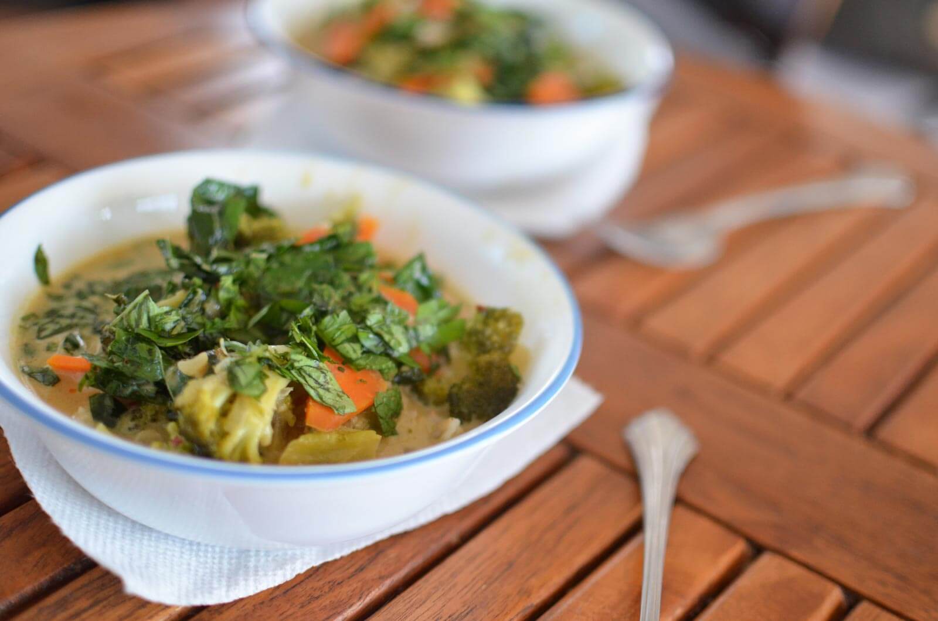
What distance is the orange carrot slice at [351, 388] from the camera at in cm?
About 36.3 centimeters.

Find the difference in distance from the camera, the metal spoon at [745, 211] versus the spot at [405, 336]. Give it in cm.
About 18.8 centimeters.

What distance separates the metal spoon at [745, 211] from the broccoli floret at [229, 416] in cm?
About 31.2 centimeters.

